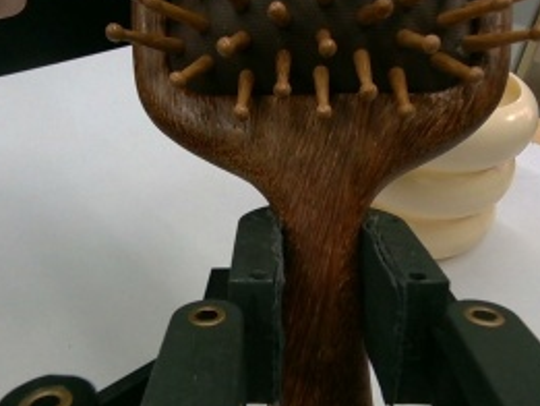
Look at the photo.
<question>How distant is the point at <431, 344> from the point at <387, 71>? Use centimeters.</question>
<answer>5.0 centimetres</answer>
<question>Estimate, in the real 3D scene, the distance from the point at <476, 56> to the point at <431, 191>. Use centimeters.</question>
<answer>16.0 centimetres</answer>
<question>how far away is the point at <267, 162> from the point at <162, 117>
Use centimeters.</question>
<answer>2.3 centimetres</answer>
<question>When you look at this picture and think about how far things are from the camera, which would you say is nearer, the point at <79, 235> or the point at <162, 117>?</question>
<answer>the point at <162, 117></answer>
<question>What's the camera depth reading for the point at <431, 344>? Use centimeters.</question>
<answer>7.2 centimetres</answer>
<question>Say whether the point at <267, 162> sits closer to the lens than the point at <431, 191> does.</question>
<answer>yes</answer>
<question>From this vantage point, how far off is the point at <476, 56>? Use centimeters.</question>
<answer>8.7 centimetres</answer>
